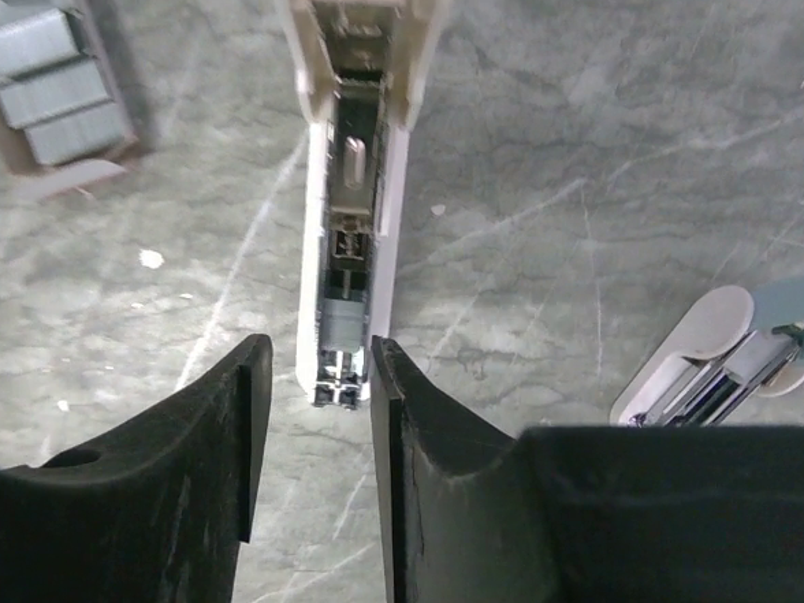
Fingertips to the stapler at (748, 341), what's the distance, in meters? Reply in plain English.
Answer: The separation between the fingertips and the stapler at (748, 341) measures 0.13m.
